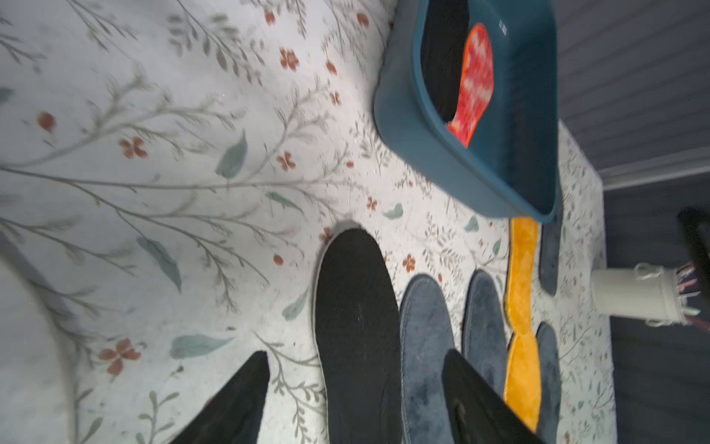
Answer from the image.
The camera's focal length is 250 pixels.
Suppose you drive the end effector forward by 15 cm. Would you still come up short of the black insole located at (356, 319)?
Answer: no
gripper axis vs the black insole located at (356, 319): inside 4 cm?
Answer: no
